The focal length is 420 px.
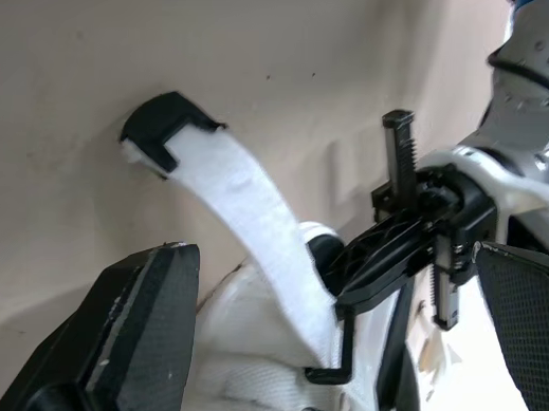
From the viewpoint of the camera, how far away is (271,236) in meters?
0.118

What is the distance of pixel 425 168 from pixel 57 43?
17.0 cm

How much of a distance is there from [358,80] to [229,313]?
14.2 cm

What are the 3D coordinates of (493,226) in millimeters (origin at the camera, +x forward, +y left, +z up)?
(182, -100, -10)

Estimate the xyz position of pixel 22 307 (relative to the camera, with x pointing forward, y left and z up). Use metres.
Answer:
(0.098, 0.058, -0.024)

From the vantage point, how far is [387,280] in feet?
0.580

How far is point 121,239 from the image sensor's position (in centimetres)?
11.6

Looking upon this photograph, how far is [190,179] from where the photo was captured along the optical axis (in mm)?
106

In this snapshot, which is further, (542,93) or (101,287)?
(542,93)

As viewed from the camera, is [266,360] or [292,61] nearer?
[266,360]

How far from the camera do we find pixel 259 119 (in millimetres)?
158

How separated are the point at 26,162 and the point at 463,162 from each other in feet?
0.575

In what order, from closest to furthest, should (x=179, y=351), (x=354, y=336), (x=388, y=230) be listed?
(x=179, y=351) < (x=354, y=336) < (x=388, y=230)

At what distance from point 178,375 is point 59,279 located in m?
0.045

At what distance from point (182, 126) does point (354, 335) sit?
3.61 inches

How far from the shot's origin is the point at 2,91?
0.279 ft

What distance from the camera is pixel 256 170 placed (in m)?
0.116

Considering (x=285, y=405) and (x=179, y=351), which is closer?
(x=179, y=351)

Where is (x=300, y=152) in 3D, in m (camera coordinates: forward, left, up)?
(0.189, -0.012, 0.024)

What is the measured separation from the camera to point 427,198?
0.194 meters

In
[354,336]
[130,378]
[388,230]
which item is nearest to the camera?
[130,378]

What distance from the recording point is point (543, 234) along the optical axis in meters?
0.155

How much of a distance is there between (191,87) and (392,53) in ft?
0.560
